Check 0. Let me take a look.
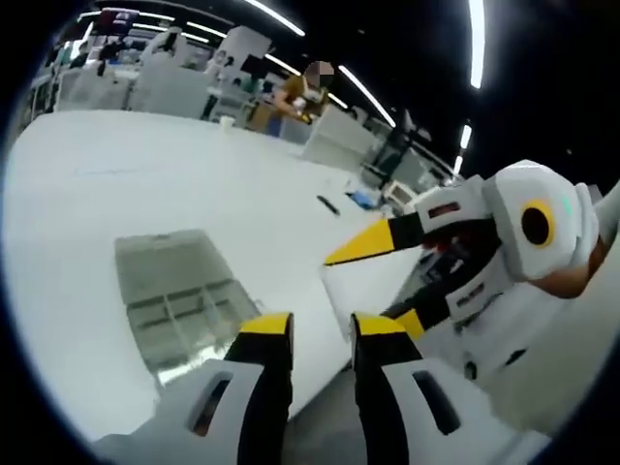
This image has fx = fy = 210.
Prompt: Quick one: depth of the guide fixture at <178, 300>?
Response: 19.9 cm

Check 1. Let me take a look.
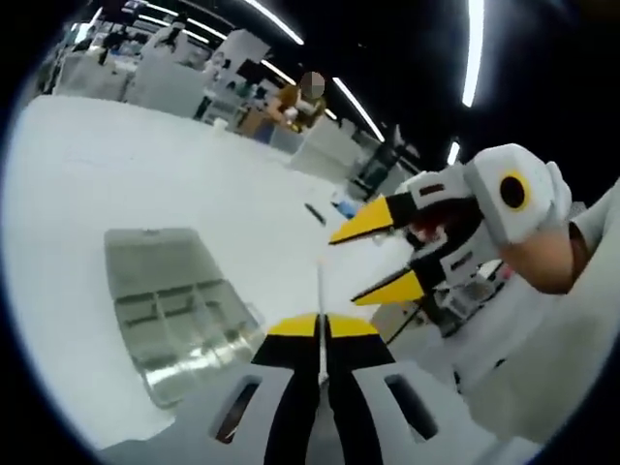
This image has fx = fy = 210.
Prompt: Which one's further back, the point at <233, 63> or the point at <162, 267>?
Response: the point at <233, 63>

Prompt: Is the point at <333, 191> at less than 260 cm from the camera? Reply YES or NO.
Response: YES

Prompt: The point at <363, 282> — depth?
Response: 58.7 cm

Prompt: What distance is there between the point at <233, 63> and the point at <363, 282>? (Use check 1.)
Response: 450.0 cm

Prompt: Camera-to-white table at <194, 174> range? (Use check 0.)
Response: 46.9 cm

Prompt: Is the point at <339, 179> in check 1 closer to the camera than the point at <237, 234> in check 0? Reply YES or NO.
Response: NO

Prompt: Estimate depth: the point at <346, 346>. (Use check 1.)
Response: 7.3 cm

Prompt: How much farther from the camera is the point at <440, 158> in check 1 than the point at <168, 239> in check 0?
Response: 441.2 cm

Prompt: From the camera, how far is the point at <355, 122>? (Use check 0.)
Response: 126.7 cm

